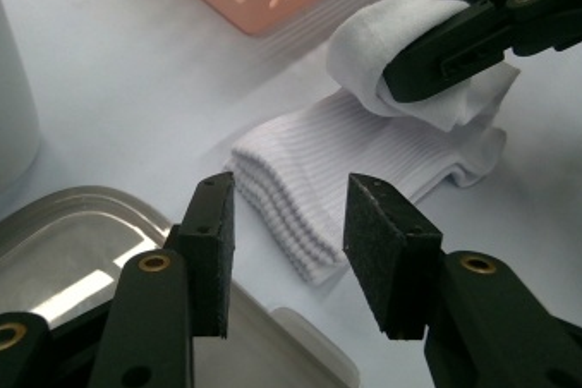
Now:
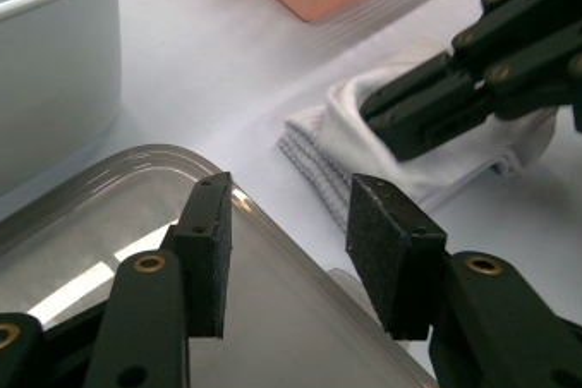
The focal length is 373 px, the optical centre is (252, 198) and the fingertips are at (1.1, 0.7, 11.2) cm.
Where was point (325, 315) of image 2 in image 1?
[271, 361]
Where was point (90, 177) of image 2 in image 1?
[20, 221]
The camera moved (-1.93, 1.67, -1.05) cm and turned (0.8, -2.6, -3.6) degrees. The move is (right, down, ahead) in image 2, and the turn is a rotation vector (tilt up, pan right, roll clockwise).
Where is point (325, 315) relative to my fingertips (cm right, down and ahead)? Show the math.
Same point in image 1: (271, 361)
Lens distortion: small
Corrected for the turn = (271, 361) rotated by (-0.8, 2.6, 3.6) degrees = (278, 369)
Shift in y = 369 - 315 = 54 px
Pixels from centre = 369 - 198 = 171 px
Depth = (focal length * move down - pixels from centre * move ahead) / shift = (373 * 1.67 - 171 * (-1.05)) / 54 = (622.91 - (-179.55)) / 54 = 802.46 / 54 = 14.9 cm
Right of the camera = (x - centre x) * depth / focal length = (325 - 252) * 14.9 / 373 = 2.9 cm
Down from the camera = (y - centre y) * depth / focal length = (315 - 198) * 14.9 / 373 = 4.7 cm
Offset = (right, down, depth) - fingertips = (2.9, 4.7, 14.9) - (1.1, 0.7, 11.2) = (1.8, 4.0, 3.7) cm
Between the fingers? no
